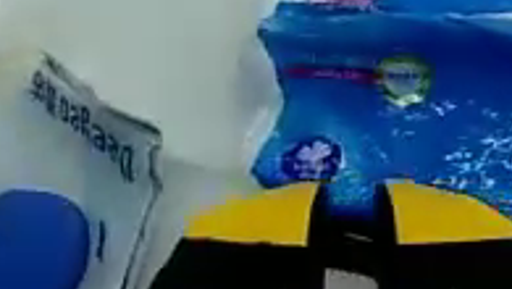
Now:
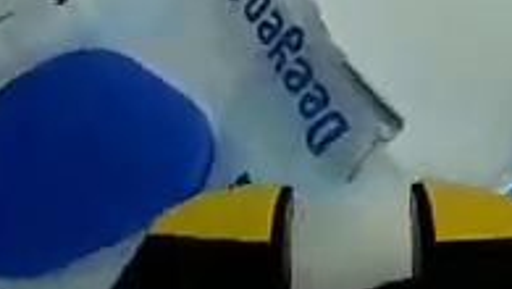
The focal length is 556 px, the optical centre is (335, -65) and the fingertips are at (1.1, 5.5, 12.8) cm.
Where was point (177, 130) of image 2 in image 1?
[61, 218]
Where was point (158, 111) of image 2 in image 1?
[47, 212]
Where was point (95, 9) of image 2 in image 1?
out of view
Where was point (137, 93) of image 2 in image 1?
[26, 207]
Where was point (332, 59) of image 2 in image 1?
[107, 114]
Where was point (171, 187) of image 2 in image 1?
[68, 254]
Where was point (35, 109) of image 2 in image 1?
out of view
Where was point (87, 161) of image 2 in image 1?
[18, 268]
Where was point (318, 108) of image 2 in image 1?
[116, 150]
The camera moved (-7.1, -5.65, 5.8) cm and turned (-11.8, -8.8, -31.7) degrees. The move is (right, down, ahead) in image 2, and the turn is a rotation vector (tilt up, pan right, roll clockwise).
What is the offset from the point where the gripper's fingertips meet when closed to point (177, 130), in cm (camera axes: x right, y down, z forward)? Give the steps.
In image 1: (61, 218)
Lens distortion: large, but it has little effect on this depth
Without the rotation = (61, 218) rotated by (11.8, 8.8, 31.7) degrees = (103, -61)
Parallax in y = -61 − 130 = -191 px
Pixels from centre = -61 − (-65) = 4 px
Depth = (focal length × move down − pixels from centre × move ahead) ÷ parallax = (556 × (-5.65) − 4 × 5.8) ÷ (-191) = (-3141.4 − 23.2) ÷ (-191) = -3164.6 ÷ (-191) = 16.6 cm
Right of the camera ≈ -5.1 cm
Down from the camera ≈ 6.2 cm
Offset = (right, down, depth) − fingertips = (-5.1, 6.2, 16.6) − (1.1, 5.5, 12.8) = (-6.2, 0.7, 3.8) cm
Would closing now pinch that exact spot? no
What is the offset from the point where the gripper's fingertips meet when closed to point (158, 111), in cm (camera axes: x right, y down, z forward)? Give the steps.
In image 1: (47, 212)
Lens distortion: large, but it has little effect on this depth
Without the rotation = (47, 212) rotated by (11.8, 8.8, 31.7) degrees = (96, -73)
Parallax in y = -73 − 111 = -184 px
Pixels from centre = -73 − (-65) = -8 px
Depth = (focal length × move down − pixels from centre × move ahead) ÷ parallax = (556 × (-5.65) − (-8) × 5.8) ÷ (-184) = (-3141.4 − (-46.4)) ÷ (-184) = -3095 ÷ (-184) = 16.8 cm
Right of the camera ≈ -5.7 cm
Down from the camera ≈ 5.7 cm
Offset = (right, down, depth) − fingertips = (-5.7, 5.7, 16.8) − (1.1, 5.5, 12.8) = (-6.8, 0.2, 4.0) cm
Would closing now pinch that exact spot? no
